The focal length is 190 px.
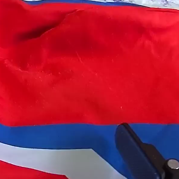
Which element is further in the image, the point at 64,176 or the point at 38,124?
the point at 38,124

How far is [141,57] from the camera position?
189mm

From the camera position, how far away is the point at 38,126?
0.14m

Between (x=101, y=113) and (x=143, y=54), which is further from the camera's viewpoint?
(x=143, y=54)

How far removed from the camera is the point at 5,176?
103mm

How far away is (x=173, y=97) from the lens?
160 millimetres

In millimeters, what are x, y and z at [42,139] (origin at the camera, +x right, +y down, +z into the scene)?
(-33, 37, 131)

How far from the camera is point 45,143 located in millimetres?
128

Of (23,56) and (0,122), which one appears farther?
(23,56)

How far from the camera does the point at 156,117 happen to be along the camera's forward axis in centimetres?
14.8

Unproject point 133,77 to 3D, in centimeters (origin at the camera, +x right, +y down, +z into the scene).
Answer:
(4.3, -1.1, 17.6)

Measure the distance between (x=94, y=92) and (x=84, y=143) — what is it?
49mm

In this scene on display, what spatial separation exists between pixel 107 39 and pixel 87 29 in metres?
0.02

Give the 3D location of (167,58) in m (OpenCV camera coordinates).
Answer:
(0.088, -0.032, 0.190)

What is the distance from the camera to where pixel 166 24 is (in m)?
0.19

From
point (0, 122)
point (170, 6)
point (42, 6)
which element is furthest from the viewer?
point (170, 6)

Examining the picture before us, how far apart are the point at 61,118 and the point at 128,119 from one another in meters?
0.05

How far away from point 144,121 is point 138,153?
61 millimetres

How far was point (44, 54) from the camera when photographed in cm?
18.1

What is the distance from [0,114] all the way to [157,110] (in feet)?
0.44

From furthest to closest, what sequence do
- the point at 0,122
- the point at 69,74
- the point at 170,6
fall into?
the point at 170,6 > the point at 69,74 > the point at 0,122

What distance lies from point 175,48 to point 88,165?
0.16 m

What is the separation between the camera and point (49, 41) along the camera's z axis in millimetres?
178
